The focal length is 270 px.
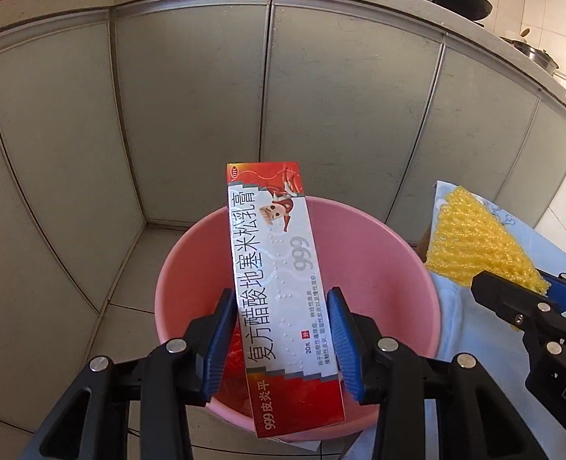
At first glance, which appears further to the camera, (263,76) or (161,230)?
(161,230)

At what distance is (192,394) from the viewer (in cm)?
6.1

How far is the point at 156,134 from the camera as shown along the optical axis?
619mm

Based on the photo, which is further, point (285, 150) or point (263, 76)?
point (285, 150)

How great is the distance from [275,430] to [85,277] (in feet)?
2.05

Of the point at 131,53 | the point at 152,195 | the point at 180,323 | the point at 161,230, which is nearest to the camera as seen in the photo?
the point at 180,323

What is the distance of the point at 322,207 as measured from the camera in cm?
27.5

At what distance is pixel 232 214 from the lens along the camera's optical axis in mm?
119

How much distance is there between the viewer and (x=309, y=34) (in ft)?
1.49

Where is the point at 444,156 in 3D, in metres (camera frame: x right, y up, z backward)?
(0.447, 0.204, -0.630)

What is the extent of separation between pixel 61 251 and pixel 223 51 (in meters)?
0.55

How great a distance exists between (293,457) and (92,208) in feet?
2.37

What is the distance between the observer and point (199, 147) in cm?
64.8

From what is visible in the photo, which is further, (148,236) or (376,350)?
(148,236)

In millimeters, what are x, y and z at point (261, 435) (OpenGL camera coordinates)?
(-8, -77, -79)

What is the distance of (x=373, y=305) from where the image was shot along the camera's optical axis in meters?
0.28

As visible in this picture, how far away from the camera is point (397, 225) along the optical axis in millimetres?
811

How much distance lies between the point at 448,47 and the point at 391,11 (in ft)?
0.54

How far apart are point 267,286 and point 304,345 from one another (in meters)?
0.03

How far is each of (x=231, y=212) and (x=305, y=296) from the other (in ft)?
0.16

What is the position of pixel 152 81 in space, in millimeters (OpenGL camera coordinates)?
(-315, 356, -519)

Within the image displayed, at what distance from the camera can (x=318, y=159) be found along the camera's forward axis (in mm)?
667

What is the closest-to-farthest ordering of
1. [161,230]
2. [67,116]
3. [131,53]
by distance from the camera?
[67,116] → [131,53] → [161,230]
